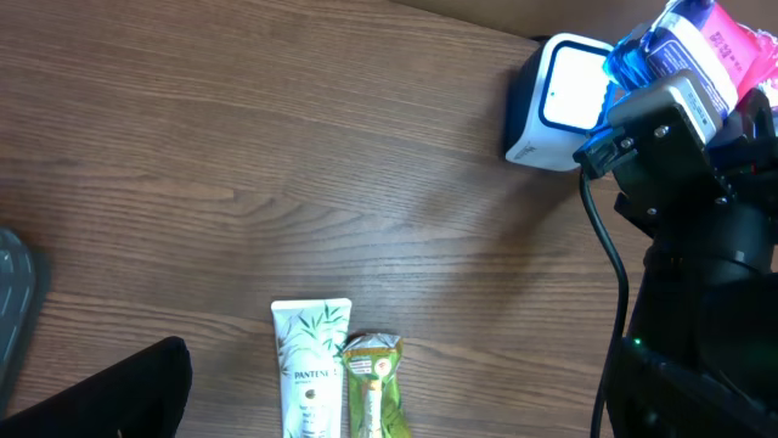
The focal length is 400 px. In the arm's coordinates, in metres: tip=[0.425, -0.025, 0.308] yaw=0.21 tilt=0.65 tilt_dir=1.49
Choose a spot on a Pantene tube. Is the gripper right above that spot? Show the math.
Pantene tube: at (311, 320)
Where the gripper would land: (325, 302)
Error right in the image: about -0.012 m
Error up in the image: about -0.018 m
Image right, in the arm's axes = (cos(yaw), sin(yaw)) = (cos(0.21), sin(0.21)) = (0.978, 0.208)
Image up, in the arm's axes = (-sin(yaw), cos(yaw)) = (-0.208, 0.978)
Move = error right * image right + error up * image up = -0.012 * (0.978, 0.208) + (-0.018) * (-0.208, 0.978) = (-0.008, -0.020) m
New position = tip + move = (0.425, -0.025) + (-0.008, -0.020) = (0.417, -0.045) m
Distance to move = sqrt((-0.008)^2 + (-0.020)^2) = 0.022 m
Lined up (within 0.02 m)? 0.022 >= 0.02, so no
